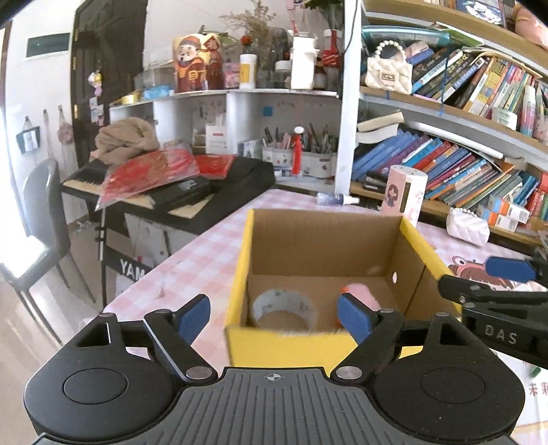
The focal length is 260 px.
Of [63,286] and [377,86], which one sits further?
[63,286]

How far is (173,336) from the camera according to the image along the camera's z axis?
0.251 ft

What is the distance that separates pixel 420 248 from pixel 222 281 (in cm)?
29.8

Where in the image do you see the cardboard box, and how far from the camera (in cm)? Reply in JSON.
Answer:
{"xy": [322, 240], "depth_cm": 37.9}

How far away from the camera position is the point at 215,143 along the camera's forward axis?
89.9cm

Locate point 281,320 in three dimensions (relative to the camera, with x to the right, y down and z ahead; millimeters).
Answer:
(8, 112, 327)

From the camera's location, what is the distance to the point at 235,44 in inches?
31.20

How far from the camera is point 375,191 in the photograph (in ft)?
2.225

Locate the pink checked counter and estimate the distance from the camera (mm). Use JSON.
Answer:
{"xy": [202, 260], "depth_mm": 442}

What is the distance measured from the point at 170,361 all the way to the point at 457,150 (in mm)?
798

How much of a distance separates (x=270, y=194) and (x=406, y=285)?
0.490 meters

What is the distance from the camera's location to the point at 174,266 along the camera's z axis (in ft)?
1.380

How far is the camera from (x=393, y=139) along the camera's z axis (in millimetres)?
643

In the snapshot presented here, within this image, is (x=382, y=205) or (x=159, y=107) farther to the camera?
(x=159, y=107)

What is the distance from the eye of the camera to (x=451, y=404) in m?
0.039

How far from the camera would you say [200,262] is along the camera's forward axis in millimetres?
436

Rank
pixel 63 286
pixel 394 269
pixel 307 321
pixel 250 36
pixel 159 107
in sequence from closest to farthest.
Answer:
pixel 307 321, pixel 394 269, pixel 250 36, pixel 159 107, pixel 63 286

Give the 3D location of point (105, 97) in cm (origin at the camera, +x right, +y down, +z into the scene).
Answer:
(-121.4, -99.4, 132.1)

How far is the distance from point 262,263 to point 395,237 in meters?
0.214
